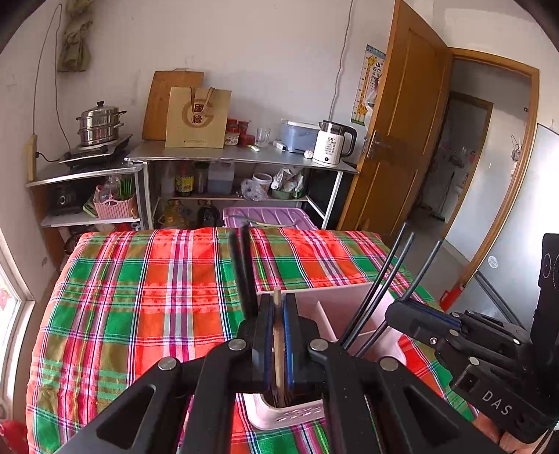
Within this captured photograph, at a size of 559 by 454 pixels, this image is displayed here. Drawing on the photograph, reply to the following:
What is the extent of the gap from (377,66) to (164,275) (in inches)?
74.49

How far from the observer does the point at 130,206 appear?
2.956 feet

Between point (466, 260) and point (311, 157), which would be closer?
point (311, 157)

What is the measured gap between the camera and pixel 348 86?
4.464ft

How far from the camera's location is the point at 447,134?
2.541 m

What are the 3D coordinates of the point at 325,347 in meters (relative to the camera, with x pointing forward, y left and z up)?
(0.074, -0.017, -0.044)

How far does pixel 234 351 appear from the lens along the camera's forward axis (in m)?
0.073

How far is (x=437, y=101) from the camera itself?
1178 millimetres

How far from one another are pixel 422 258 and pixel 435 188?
173.5 centimetres

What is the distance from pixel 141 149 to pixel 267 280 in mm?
986

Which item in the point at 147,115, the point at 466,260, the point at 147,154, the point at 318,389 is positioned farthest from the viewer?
the point at 466,260

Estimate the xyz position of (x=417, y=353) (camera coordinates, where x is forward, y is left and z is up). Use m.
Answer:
(0.284, -0.234, -0.210)

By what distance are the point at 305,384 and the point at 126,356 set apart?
0.275 metres

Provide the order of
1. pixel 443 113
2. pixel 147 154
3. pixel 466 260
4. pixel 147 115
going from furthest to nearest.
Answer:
pixel 466 260
pixel 443 113
pixel 147 115
pixel 147 154

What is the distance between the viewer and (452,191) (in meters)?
3.031

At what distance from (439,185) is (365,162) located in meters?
2.790

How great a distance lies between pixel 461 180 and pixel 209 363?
425.3 centimetres

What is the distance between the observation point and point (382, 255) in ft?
1.745

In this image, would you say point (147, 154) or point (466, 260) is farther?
point (466, 260)

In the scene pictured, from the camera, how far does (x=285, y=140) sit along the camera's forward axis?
1323mm

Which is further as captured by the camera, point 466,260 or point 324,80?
point 466,260

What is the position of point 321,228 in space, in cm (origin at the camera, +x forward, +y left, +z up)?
(142.0, -26.4, -0.8)

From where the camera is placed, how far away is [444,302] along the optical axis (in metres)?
1.202
